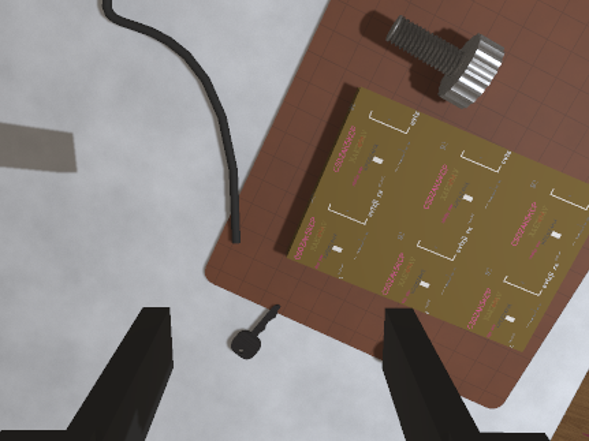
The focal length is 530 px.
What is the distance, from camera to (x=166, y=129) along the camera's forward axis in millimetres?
399

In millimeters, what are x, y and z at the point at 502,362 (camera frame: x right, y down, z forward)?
(172, 118, 444)

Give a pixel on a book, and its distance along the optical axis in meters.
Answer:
[443,220], 0.396 meters

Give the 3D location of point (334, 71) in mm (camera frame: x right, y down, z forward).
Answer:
(29, -110, 388)

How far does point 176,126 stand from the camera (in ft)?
1.31

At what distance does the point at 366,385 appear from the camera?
1.479ft

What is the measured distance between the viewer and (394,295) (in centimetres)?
41.0

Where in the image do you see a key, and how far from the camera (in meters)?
[252, 337], 0.433 meters

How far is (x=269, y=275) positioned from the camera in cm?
42.4

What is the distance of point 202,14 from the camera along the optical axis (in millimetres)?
380

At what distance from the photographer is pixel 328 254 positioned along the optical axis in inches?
15.81

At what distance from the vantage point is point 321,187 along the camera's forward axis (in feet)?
1.28

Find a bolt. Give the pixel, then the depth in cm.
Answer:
[455,63], 35.7 cm
